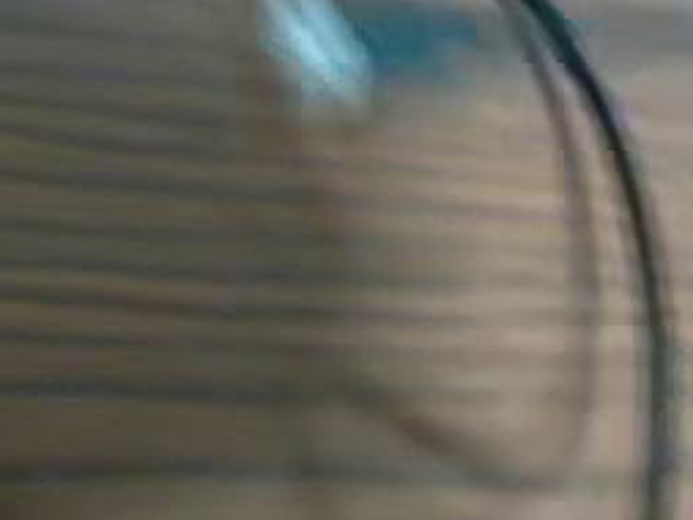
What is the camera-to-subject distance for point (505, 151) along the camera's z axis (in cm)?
18.4

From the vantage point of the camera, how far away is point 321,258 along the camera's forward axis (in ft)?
0.516

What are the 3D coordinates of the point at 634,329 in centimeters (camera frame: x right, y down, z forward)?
(5.8, 1.5, 19.2)

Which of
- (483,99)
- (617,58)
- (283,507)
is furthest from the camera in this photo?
(617,58)

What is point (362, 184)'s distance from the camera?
165 millimetres

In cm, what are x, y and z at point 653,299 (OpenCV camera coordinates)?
(6.3, 0.9, 19.7)

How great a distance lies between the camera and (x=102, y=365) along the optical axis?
0.133m

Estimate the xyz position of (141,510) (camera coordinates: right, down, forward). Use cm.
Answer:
(-3.1, 3.8, 13.1)

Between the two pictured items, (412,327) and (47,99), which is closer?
(47,99)

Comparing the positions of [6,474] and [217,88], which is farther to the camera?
[217,88]

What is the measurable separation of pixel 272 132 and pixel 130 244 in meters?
0.034

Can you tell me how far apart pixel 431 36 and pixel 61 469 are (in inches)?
4.30

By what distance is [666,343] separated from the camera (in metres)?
0.196

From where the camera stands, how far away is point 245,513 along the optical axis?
0.140 m

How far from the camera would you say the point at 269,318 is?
0.491ft

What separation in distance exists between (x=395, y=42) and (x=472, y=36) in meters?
0.019

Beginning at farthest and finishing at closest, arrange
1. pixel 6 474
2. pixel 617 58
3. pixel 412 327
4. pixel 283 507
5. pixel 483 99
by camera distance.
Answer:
pixel 617 58
pixel 483 99
pixel 412 327
pixel 283 507
pixel 6 474

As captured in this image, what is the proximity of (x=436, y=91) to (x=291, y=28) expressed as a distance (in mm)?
32

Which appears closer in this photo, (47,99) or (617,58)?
(47,99)

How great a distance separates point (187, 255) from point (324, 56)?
0.158 ft

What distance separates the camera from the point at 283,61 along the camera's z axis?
16.2 centimetres

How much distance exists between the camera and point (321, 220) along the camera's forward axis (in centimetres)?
15.9

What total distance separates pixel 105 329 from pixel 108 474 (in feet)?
0.073
